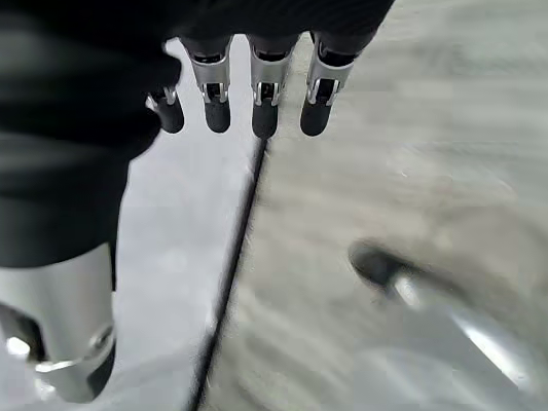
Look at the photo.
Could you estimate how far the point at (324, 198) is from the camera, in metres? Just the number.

0.728

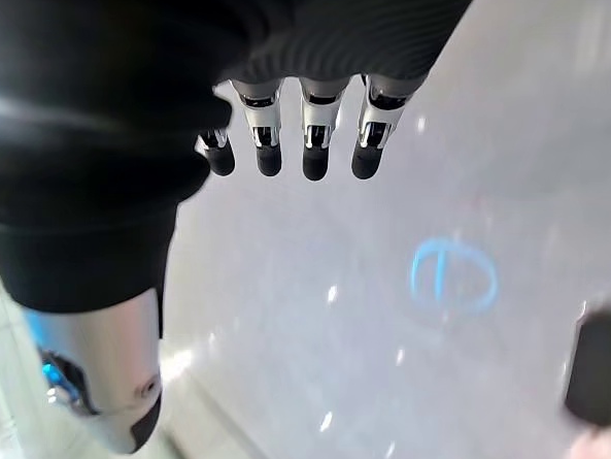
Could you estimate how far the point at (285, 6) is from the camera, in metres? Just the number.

0.063

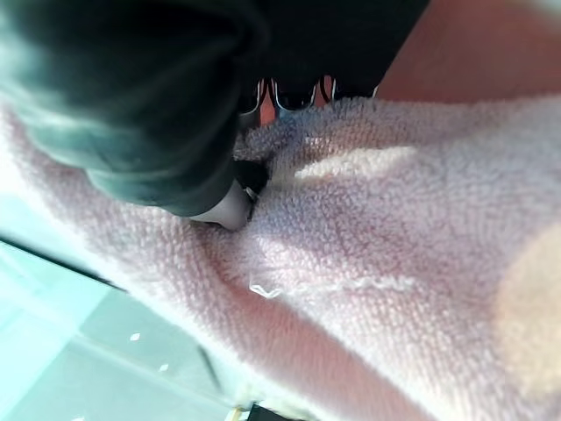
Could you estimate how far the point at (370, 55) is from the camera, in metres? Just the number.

0.092

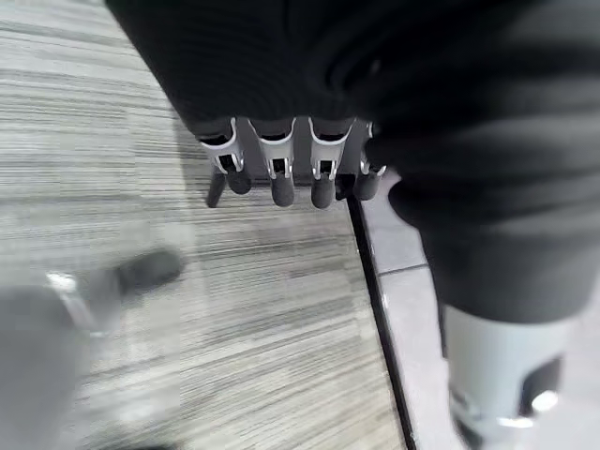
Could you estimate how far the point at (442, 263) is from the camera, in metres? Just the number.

0.065

